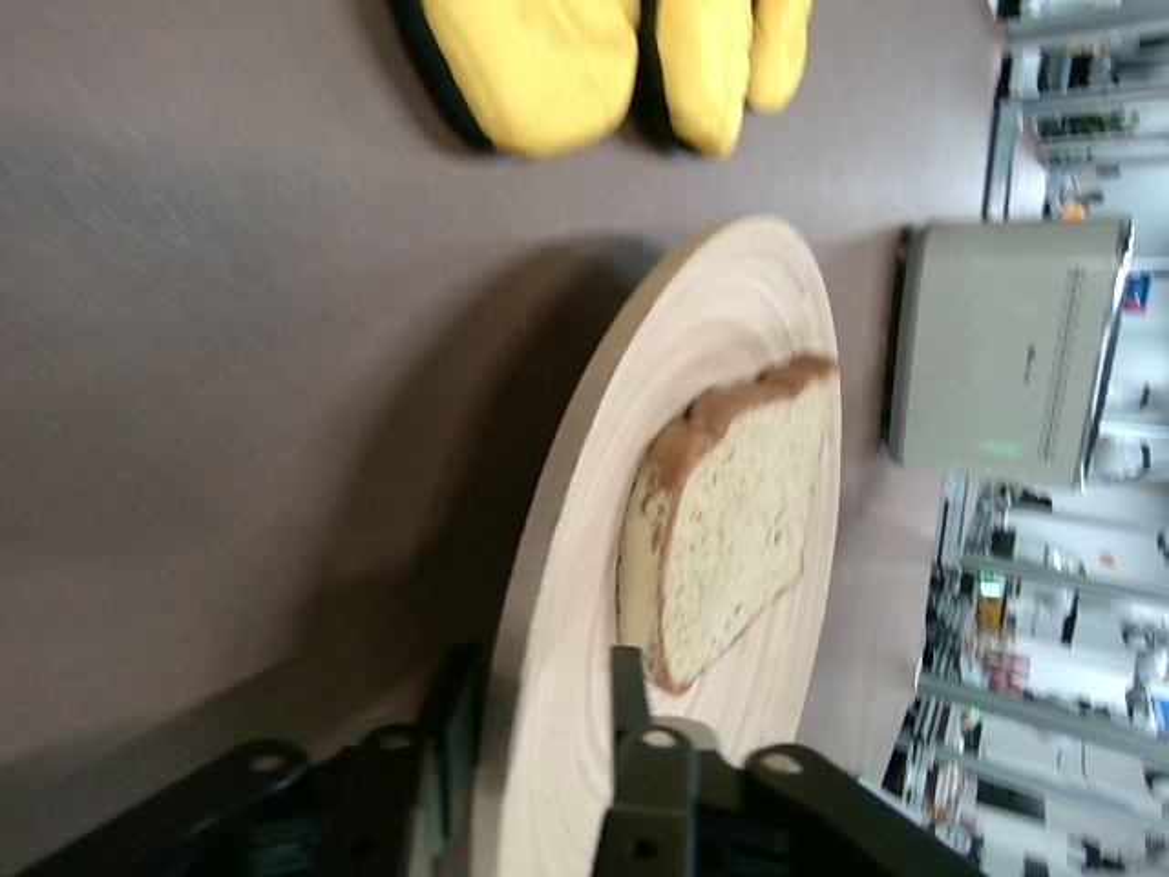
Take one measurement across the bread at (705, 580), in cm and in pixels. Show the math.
True size ≈ 11.9 cm
Endpoints: (684, 690), (744, 383)
Apparent size = √((744 − 684)² + (690 − 383)²) = 313 px
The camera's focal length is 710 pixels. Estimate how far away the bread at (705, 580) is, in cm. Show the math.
Distance from the camera = focal length × true size / apparent size = 710 × 11.9 / 313 = 27.0 cm
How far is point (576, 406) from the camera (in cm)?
16.3
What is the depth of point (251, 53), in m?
0.133
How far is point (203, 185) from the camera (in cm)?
12.9
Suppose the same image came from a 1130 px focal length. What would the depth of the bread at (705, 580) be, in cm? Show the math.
Distance from the camera = focal length × true size / apparent size = 1130 × 11.9 / 313 = 43.0 cm
